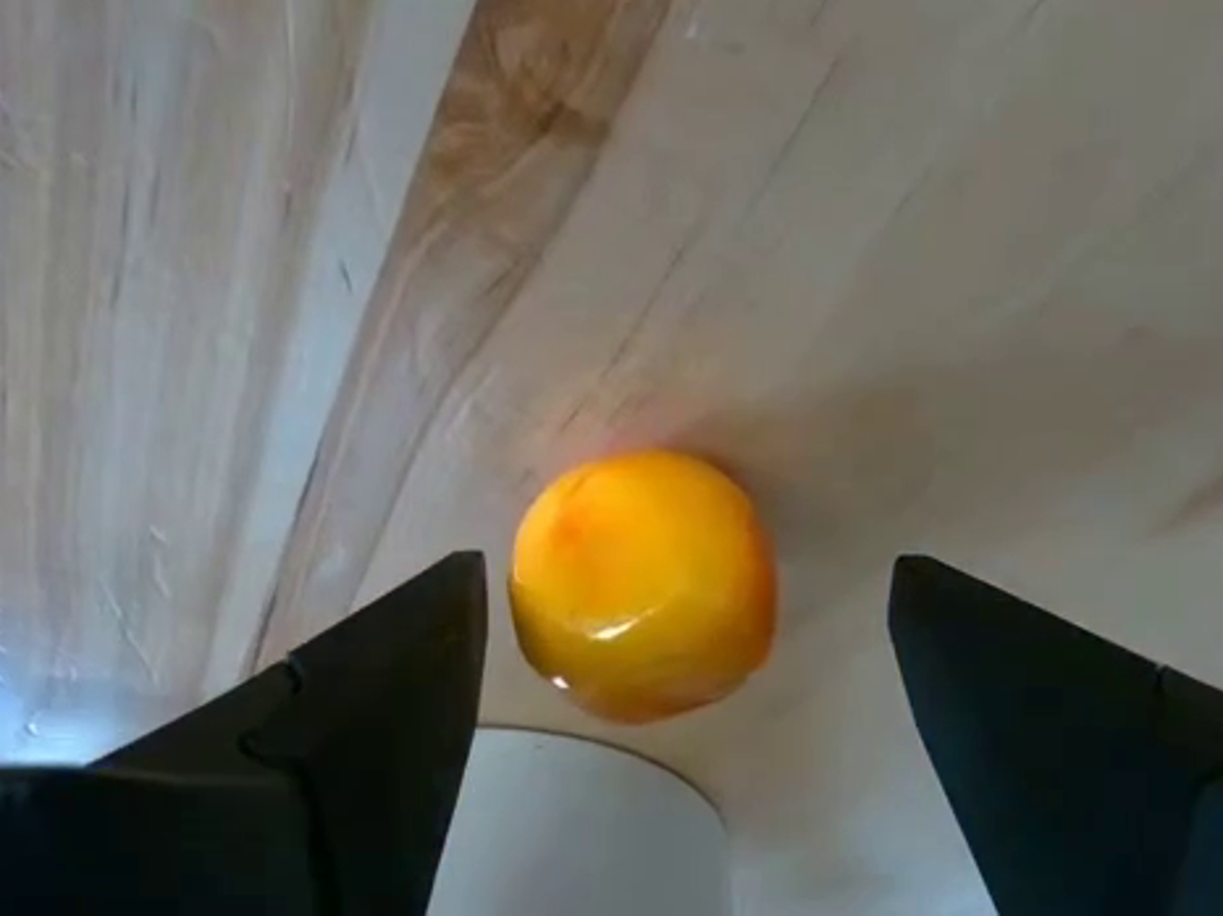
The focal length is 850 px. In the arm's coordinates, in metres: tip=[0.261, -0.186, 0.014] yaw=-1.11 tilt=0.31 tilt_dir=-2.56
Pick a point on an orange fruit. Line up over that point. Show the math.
Orange fruit: at (644, 583)
Spot straight below the gripper: (685, 598)
Offset right in the image: about -0.006 m
Offset up in the image: about 0.017 m
Image right, in the arm's axes = (cos(yaw), sin(yaw)) = (cos(-1.11), sin(-1.11)) = (0.445, -0.896)
Image up, in the arm's axes = (-sin(yaw), cos(yaw)) = (0.896, 0.445)
Move = offset right * image right + offset up * image up = -0.006 * (0.445, -0.896) + 0.017 * (0.896, 0.445) = (0.013, 0.013) m
Goal = tip + move = (0.261, -0.186) + (0.013, 0.013) = (0.274, -0.173) m
Length of the move = sqrt(0.013^2 + 0.013^2) = 0.018 m
Lined up already (within 0.02 m)? 0.018 < 0.02, so yes
